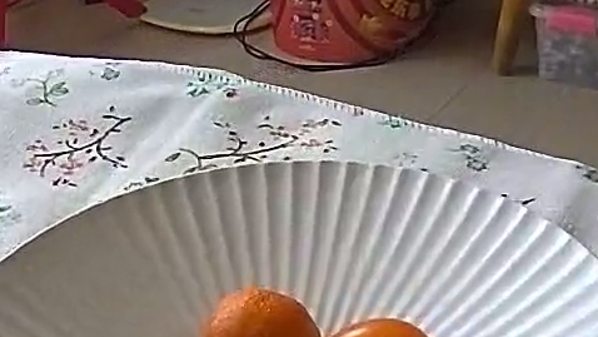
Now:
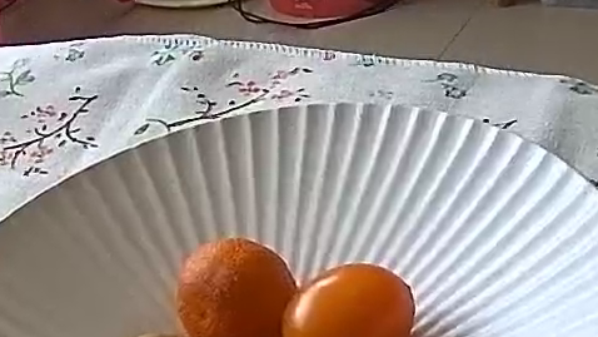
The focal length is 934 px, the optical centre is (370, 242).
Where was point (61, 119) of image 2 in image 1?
[93, 135]
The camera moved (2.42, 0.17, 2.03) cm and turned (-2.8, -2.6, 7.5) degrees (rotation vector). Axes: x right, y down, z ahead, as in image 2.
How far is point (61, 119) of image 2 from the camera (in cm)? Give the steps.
Match in image 1: (93, 135)
Lens distortion: too large to triangulate
Depth ≈ 42.3 cm
